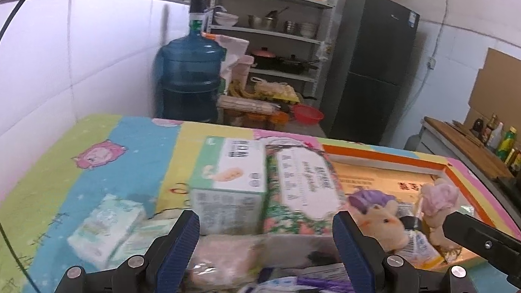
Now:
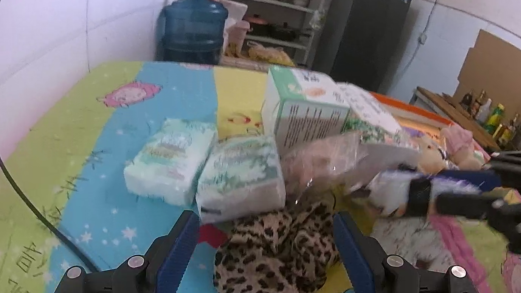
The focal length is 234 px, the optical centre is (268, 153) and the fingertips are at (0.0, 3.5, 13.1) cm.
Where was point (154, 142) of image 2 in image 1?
[89, 218]
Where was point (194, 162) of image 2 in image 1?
[114, 239]
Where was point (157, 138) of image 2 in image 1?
[92, 215]
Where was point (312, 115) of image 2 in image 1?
[223, 201]
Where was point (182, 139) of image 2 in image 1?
[110, 217]
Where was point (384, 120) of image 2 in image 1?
[317, 199]
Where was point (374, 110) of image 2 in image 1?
[309, 186]
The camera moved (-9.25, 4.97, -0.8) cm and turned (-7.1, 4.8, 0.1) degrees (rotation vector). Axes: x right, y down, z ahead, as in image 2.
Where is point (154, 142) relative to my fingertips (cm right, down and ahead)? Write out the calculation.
Same point in image 1: (89, 218)
Lens distortion: too large to triangulate
Depth by eye: about 16.6 cm
Right of the camera: about -8.8 cm
Down from the camera: about -0.8 cm
Offset = (right, down, depth) - fingertips = (-8.8, -0.8, 16.6) - (0.0, 3.5, 13.1) = (-8.8, -4.3, 3.5) cm
Would the fingertips close on that exact spot? no
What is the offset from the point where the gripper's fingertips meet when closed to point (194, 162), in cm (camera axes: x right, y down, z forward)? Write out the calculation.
Same point in image 1: (114, 239)
Lens distortion: too large to triangulate
Depth by eye: about 16.2 cm
Right of the camera: about -5.3 cm
Down from the camera: about 0.6 cm
Offset = (right, down, depth) - fingertips = (-5.3, 0.6, 16.2) - (0.0, 3.5, 13.1) = (-5.3, -2.9, 3.1) cm
Would the fingertips close on that exact spot? no
